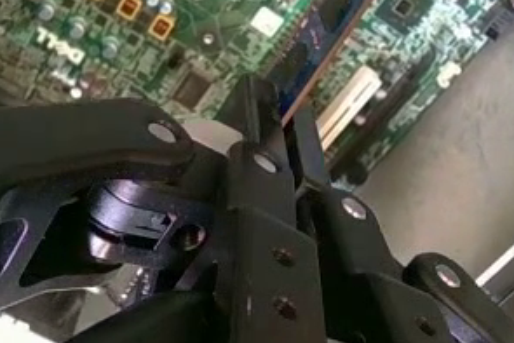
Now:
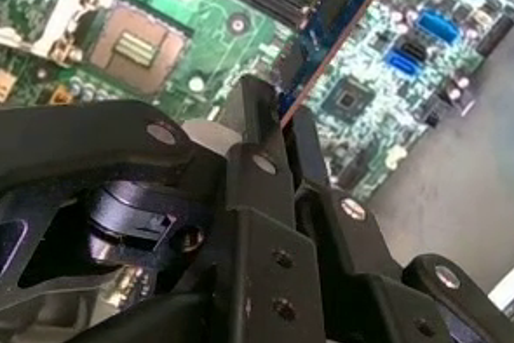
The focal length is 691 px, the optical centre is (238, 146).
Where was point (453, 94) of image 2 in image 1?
out of view
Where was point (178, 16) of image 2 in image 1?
out of view
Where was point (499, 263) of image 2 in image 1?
out of view
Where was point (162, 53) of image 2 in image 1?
out of view
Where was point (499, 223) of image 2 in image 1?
out of view
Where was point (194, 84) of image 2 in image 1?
out of view
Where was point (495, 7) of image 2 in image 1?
out of view
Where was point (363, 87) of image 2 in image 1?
out of view
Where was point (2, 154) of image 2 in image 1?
on the gripper
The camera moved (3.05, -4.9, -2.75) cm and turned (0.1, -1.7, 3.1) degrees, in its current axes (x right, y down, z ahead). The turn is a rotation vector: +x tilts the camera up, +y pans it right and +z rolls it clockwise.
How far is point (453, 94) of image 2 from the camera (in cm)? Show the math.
Same point in image 1: out of view, so can't triangulate
Depth by eye ≈ 35.5 cm
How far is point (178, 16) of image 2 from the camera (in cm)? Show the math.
Same point in image 1: out of view, so can't triangulate
Depth by eye ≈ 34.6 cm
